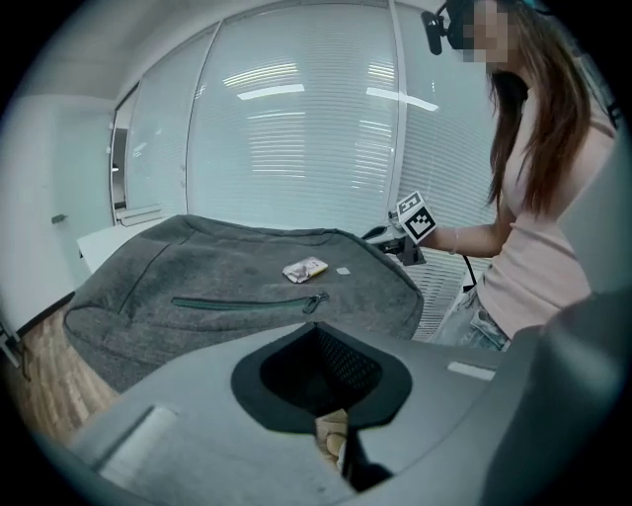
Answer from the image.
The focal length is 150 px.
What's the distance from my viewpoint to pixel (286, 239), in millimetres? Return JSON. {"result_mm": 332}
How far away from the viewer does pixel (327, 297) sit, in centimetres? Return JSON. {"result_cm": 17.4}
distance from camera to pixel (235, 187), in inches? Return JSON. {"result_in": 26.1}
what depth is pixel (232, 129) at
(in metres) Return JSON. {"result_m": 0.559}
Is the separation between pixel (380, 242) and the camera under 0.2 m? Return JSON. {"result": false}
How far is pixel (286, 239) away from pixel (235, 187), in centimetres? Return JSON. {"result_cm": 55.5}
